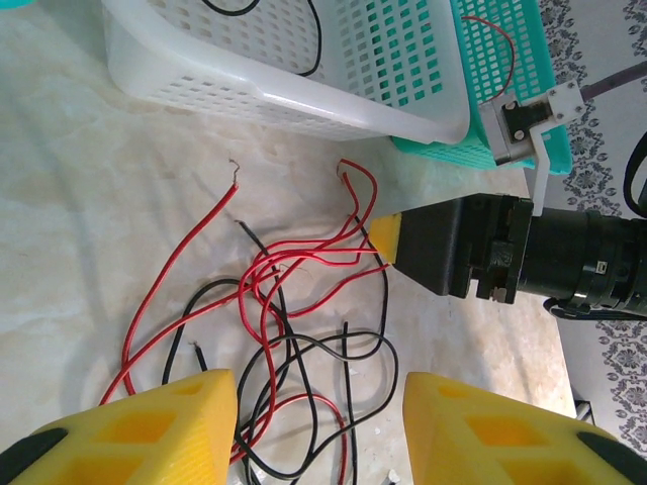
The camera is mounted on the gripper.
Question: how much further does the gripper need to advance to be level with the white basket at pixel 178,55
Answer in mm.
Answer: 90

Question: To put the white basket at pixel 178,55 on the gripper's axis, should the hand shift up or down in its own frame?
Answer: up

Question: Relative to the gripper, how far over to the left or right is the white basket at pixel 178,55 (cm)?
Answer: 5 left

